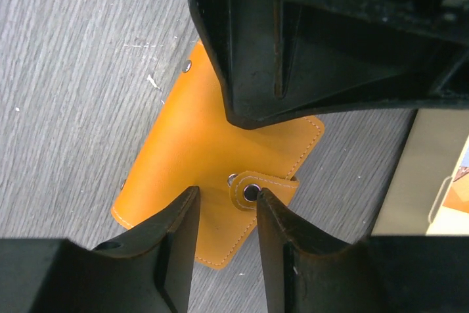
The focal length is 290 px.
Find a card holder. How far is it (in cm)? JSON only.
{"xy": [203, 153], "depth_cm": 14.2}
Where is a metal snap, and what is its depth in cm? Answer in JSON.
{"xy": [252, 189], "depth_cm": 14.6}
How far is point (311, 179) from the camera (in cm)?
17.4
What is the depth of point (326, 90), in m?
0.091
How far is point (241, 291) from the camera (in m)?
0.192
